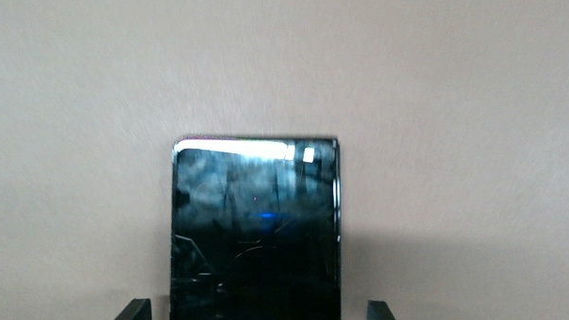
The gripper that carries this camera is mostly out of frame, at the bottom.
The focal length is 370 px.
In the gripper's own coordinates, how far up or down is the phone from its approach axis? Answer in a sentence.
In the eye-in-hand camera, the up/down gap between the gripper's aim and the phone is 1.3 centimetres up.
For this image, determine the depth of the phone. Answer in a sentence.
In camera coordinates, the phone has a depth of 15.1 centimetres.
